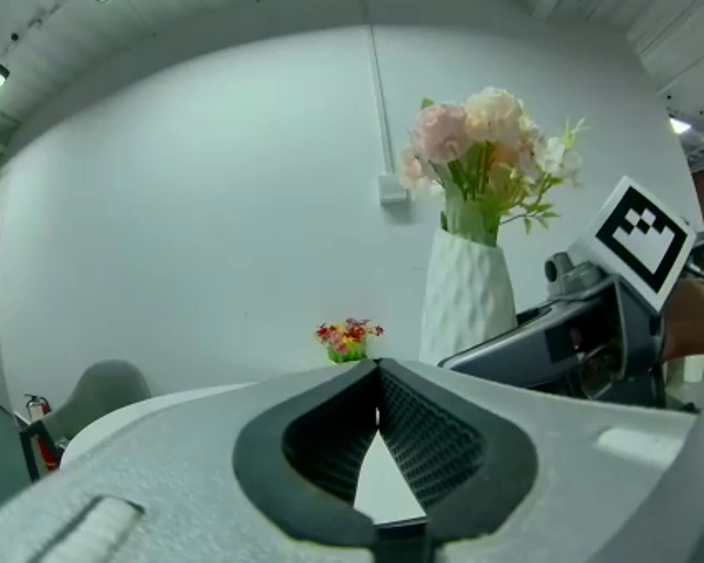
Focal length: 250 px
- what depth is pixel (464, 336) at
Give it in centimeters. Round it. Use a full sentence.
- The camera is separated from pixel (464, 336) by 16 centimetres.
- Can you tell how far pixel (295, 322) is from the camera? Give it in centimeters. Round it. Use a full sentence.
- Looking through the camera, pixel (295, 322) is about 82 centimetres away.
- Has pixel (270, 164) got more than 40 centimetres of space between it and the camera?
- yes
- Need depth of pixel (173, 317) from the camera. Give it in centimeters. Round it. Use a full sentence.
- From the look of it, pixel (173, 317) is 86 centimetres from the camera.
